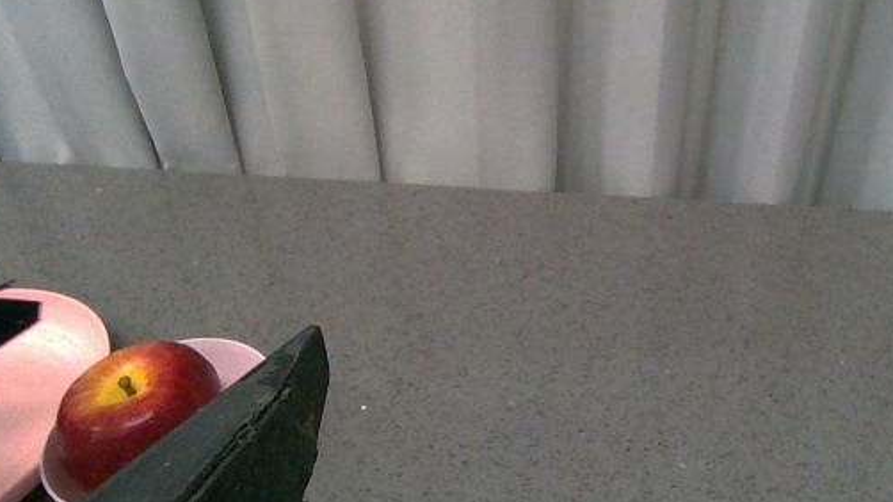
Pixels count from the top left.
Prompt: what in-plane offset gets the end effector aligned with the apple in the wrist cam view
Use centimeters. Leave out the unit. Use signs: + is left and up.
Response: 21.3, -20.2

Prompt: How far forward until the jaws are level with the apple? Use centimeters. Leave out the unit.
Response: 18.3

